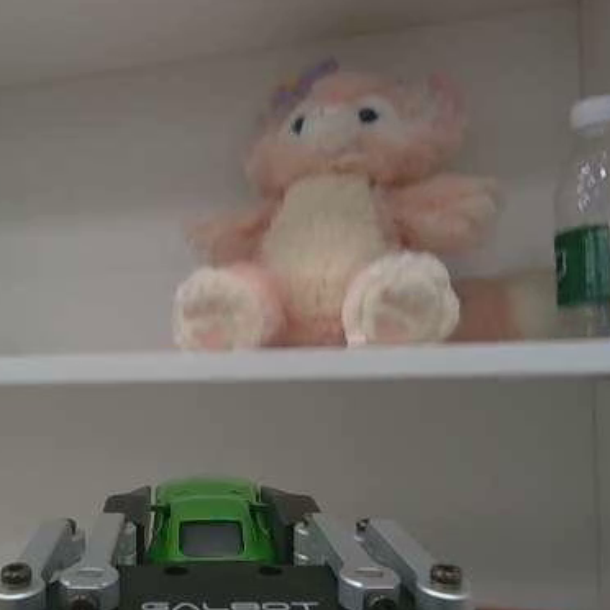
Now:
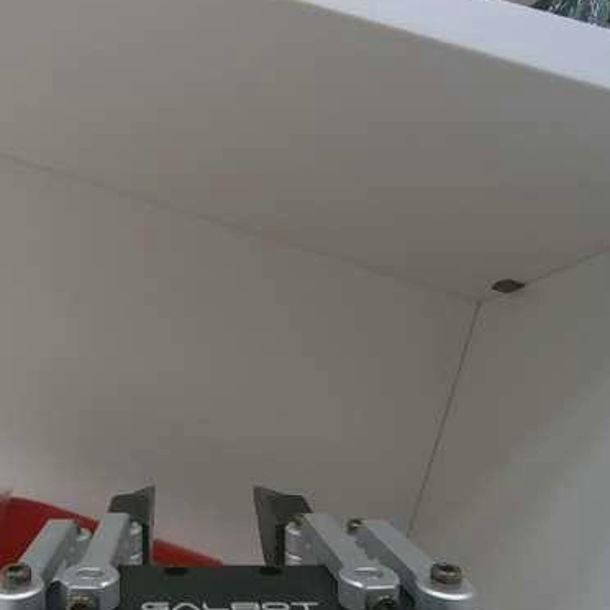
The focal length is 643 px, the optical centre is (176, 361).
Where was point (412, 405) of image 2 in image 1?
[568, 461]
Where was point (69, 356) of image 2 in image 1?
[316, 498]
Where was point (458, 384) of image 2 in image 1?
[597, 438]
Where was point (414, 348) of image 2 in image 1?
[555, 422]
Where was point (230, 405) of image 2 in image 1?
[437, 499]
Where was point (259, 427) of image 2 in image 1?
[463, 507]
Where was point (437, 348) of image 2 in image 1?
[572, 417]
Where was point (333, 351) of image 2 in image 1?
[497, 441]
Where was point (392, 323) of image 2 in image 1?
[533, 409]
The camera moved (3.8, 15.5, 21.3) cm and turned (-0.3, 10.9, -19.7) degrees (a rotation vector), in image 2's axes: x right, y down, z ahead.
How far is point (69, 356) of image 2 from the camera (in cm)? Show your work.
In image 1: (316, 498)
Lens distortion: small
Corrected for the turn = (316, 498) rotated by (0.3, -10.9, 19.7) degrees = (141, 510)
Shift in y = 510 - 356 = 154 px
Pixels from centre = 510 - 361 = 149 px
Depth = (focal length * move down - pixels from centre * move ahead) / shift = (643 * 15.5 - 149 * 21.3) / 154 = (9966.5 - 3173.7) / 154 = 6792.8 / 154 = 44.1 cm
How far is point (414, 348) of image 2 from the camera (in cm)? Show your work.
In image 1: (555, 422)
Lens distortion: small
Corrected for the turn = (555, 422) rotated by (0.3, -10.9, 19.7) degrees = (370, 508)
Shift in y = 508 - 348 = 160 px
Pixels from centre = 508 - 361 = 147 px
Depth = (focal length * move down - pixels from centre * move ahead) / shift = (643 * 15.5 - 147 * 21.3) / 160 = (9966.5 - 3131.1) / 160 = 6835.4 / 160 = 42.7 cm
